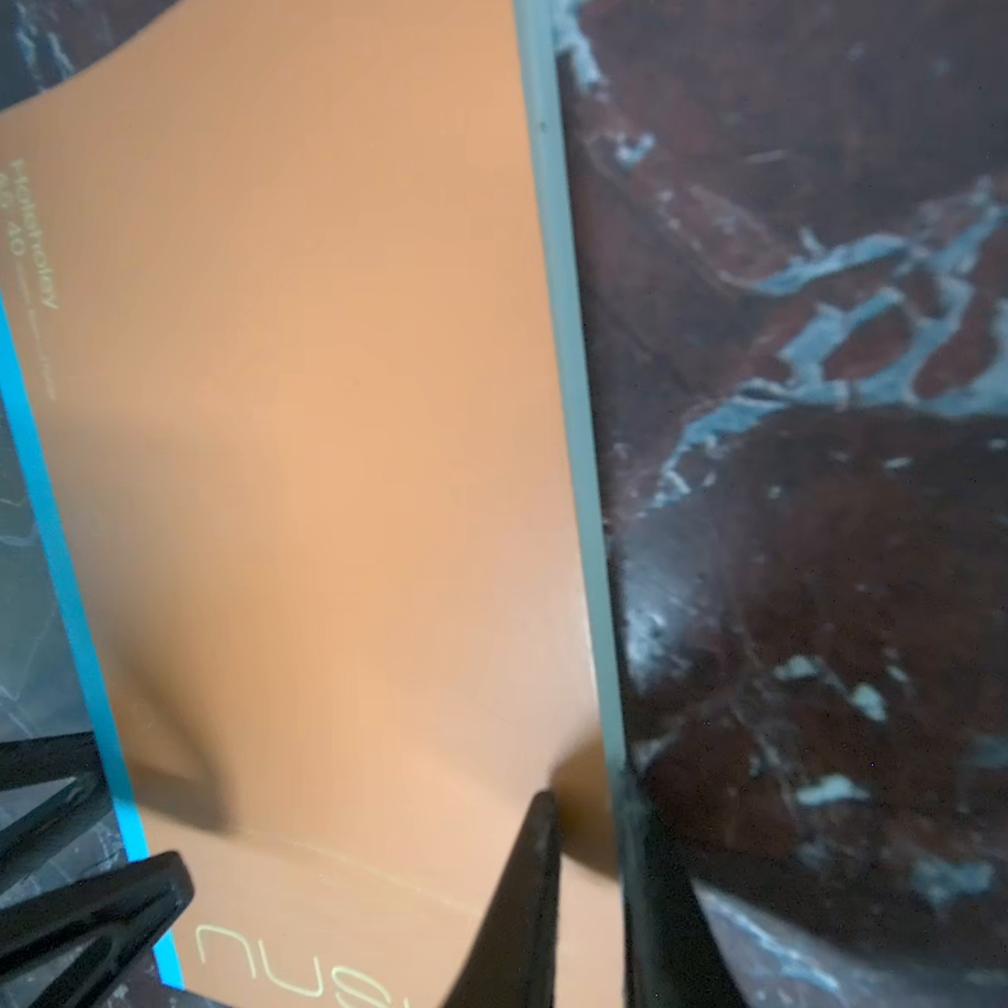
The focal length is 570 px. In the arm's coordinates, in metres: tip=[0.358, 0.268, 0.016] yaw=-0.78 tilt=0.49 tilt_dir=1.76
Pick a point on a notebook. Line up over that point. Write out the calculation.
Notebook: at (274, 281)
Spot straight below the gripper: (594, 815)
Gap right in the image ≈ -0.060 m
Gap up in the image ≈ 0.083 m
Image right, in the arm's axes = (cos(yaw), sin(yaw)) = (cos(-0.78), sin(-0.78)) = (0.711, -0.703)
Image up, in the arm's axes = (-sin(yaw), cos(yaw)) = (0.703, 0.711)
Move = gap right · image right + gap up · image up = -0.060 · (0.711, -0.703) + 0.083 · (0.703, 0.711) = (0.016, 0.101) m
Goal = tip + move = (0.358, 0.268) + (0.016, 0.101) = (0.374, 0.369) m
Length of the move = √(0.016² + 0.101²) = 0.102 m
Lined up already (within 0.02 m)? 0.102 ≥ 0.02, so no
